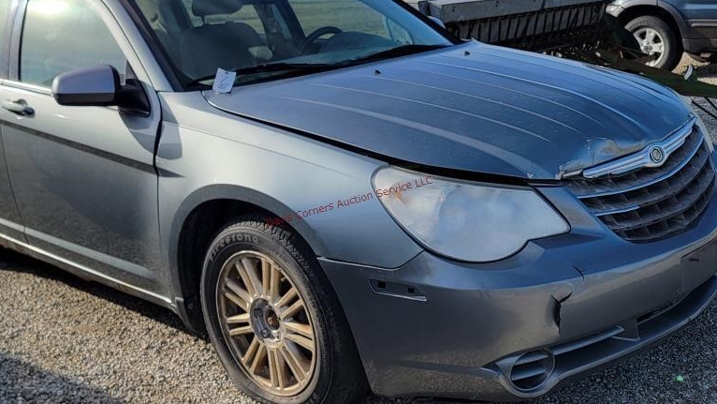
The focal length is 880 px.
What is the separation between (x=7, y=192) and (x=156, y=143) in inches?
50.0

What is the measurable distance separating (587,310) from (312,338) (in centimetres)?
94

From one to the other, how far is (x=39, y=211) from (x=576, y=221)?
2.53 m

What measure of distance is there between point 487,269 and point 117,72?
1.74 m

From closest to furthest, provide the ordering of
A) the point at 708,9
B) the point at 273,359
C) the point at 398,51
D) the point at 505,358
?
the point at 505,358, the point at 273,359, the point at 398,51, the point at 708,9

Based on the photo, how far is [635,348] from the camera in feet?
9.53

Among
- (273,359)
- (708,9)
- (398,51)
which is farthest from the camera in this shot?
(708,9)

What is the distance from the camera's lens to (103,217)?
3.71m

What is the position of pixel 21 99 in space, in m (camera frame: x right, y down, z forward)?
(-1.55, -0.47, 4.03)

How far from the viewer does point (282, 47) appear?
3.86m

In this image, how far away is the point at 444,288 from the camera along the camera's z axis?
2651mm

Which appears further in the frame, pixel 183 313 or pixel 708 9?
pixel 708 9

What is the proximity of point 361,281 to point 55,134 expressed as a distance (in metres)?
1.77

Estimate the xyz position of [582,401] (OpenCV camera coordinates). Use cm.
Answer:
(83, 74, 325)

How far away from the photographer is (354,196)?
2805 mm

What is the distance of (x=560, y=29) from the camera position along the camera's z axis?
32.4 ft

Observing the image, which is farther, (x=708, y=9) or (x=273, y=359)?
(x=708, y=9)

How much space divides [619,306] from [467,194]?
606 millimetres

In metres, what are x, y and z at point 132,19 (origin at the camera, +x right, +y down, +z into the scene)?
(-0.94, -0.76, 3.65)

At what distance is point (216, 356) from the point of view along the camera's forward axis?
384cm

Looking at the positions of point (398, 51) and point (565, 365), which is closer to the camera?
point (565, 365)

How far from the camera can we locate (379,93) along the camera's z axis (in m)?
3.32

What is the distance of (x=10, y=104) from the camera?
13.4ft
